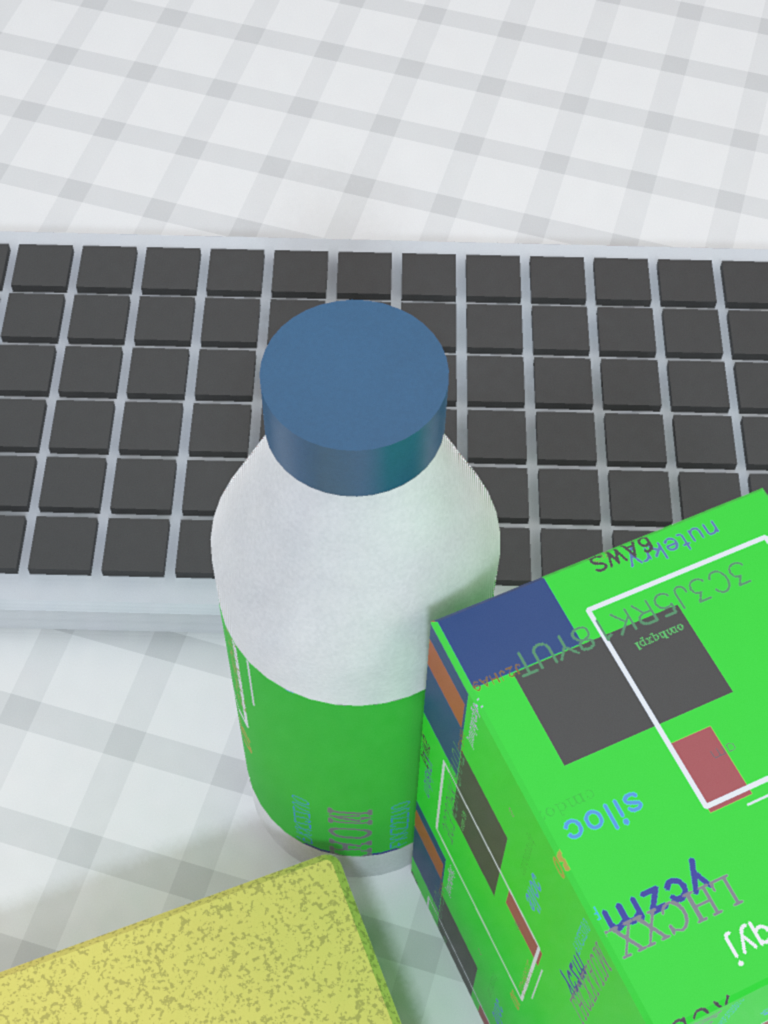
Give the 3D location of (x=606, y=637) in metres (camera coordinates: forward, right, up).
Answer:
(0.251, 0.037, -0.021)

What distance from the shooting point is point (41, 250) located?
1.460 ft

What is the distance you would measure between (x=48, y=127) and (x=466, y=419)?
0.609 feet

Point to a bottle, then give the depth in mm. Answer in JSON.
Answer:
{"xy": [346, 577], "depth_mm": 254}

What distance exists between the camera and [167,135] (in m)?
0.49

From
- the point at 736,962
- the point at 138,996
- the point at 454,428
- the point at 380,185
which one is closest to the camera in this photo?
the point at 736,962

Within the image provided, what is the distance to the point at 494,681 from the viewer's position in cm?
24.7

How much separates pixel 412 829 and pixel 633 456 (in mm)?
125

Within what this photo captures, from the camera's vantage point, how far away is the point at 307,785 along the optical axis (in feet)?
1.04

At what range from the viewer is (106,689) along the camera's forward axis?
1.272 ft

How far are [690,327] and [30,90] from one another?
0.778ft

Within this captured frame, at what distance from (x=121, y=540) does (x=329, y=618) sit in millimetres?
145

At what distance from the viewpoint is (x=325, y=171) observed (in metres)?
0.49

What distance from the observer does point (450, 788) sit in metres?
0.29

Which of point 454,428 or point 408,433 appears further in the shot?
point 454,428

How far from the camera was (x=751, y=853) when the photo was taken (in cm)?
23.2

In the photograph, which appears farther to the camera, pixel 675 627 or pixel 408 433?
pixel 675 627

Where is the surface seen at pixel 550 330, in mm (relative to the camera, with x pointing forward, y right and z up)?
(431, 48, 52)
